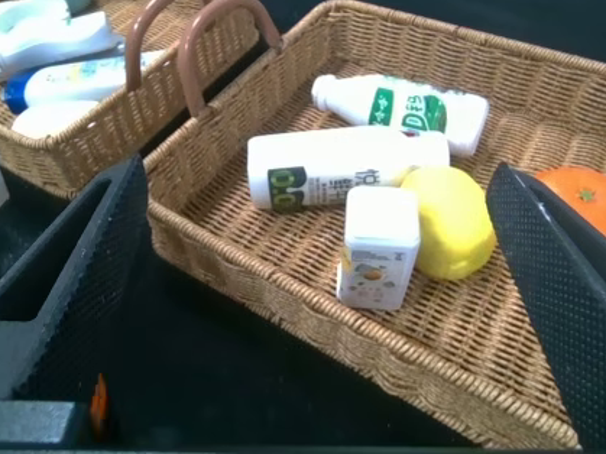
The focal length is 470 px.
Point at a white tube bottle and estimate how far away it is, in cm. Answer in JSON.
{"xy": [373, 99], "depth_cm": 39.1}
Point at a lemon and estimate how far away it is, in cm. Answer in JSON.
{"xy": [456, 229], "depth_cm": 29.3}
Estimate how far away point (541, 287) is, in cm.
10.3
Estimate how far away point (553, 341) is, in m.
0.098
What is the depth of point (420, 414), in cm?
27.9
